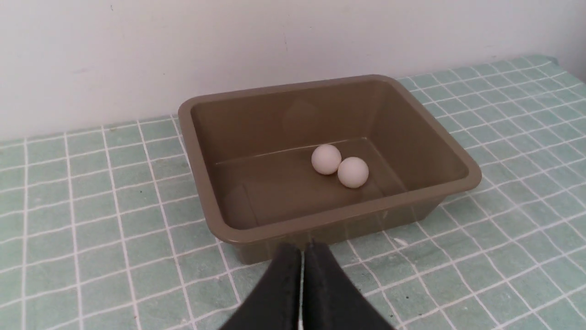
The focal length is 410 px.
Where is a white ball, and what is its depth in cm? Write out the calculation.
Pixel: (326, 156)
Opposite edges: (319, 173), (332, 145)
Span in the image = sqrt((332 - 319)^2 + (173 - 145)^2) = 31 px
Physical span: about 4.1 cm
Distance = focal length * physical span / span in the image = 410 * 4.1 / 31 = 54.2 cm
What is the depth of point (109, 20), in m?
0.493
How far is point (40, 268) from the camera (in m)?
0.420
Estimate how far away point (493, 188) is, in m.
0.576
